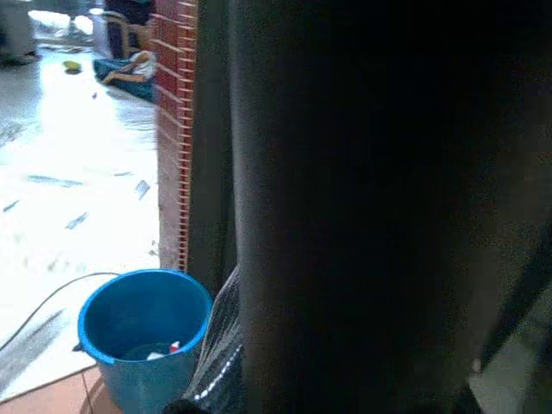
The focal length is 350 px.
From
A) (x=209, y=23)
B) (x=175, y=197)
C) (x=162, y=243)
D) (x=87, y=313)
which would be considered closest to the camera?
(x=209, y=23)

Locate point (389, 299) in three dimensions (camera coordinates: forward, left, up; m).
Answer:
(0.061, -0.020, -0.017)

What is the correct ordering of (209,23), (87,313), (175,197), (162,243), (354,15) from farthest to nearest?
(162,243)
(175,197)
(87,313)
(209,23)
(354,15)

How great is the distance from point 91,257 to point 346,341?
1322 mm

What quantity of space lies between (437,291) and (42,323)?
3.838ft

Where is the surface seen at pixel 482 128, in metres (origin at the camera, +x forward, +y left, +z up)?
(0.051, -0.030, 0.011)

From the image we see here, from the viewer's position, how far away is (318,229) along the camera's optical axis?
2.38 inches

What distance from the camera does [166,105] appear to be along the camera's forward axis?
80.5cm

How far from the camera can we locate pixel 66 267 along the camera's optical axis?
114.2cm

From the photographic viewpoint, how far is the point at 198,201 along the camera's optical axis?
2.729 ft

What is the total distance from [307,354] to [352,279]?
19 millimetres

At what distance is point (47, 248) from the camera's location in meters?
1.204

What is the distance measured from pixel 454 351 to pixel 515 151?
0.137 ft

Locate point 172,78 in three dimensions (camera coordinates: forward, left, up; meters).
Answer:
(0.748, 0.225, 0.262)

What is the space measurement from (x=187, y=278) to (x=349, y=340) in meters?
0.845

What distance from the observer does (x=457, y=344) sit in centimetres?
6.9

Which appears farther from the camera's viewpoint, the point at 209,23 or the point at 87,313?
the point at 87,313

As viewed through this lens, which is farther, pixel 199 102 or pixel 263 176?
pixel 199 102

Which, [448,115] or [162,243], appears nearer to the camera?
[448,115]

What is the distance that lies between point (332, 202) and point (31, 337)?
114.8cm

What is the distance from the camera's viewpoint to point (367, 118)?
0.170ft

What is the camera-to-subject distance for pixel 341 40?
4.9cm

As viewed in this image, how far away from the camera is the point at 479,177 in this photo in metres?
0.053
